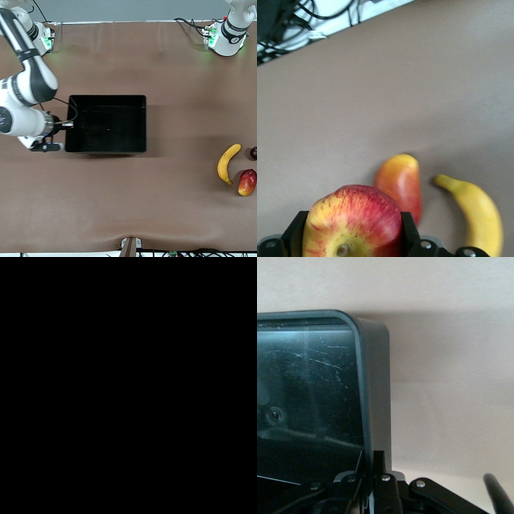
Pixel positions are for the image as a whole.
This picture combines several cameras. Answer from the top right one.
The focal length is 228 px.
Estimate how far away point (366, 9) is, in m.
0.36
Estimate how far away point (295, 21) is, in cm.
36.1
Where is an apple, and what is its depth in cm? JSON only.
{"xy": [352, 235], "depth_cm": 13.0}
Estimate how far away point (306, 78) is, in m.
0.36
